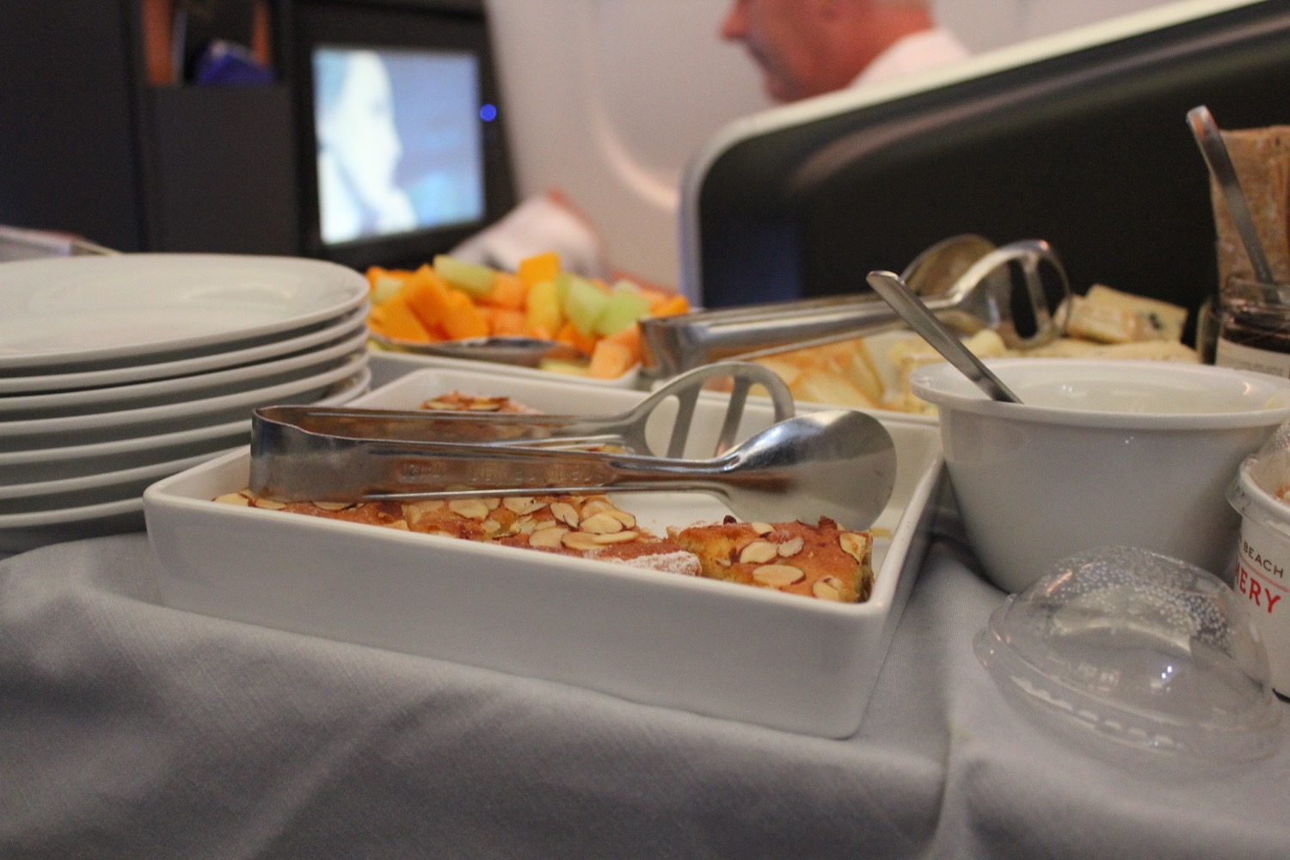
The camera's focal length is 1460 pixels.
Depth reading at the clear plastic dome lid at [1137, 655]?
Around 42.9 cm.
Tell me the distance from the camera to the white rectangular serving dish at [556, 589].
Around 43.9 cm.
What's the as-the-crow-flies distance from the clear plastic dome lid at [1137, 655] to the stainless steel utensil at [740, 477]?
Around 15.1 cm.
Pick the farther one: the silver spoon handle at [1230, 187] or the spoon in bowl at [938, 334].
The silver spoon handle.
Camera-to-stainless steel utensil at [740, 477] range?
Around 51.8 cm.
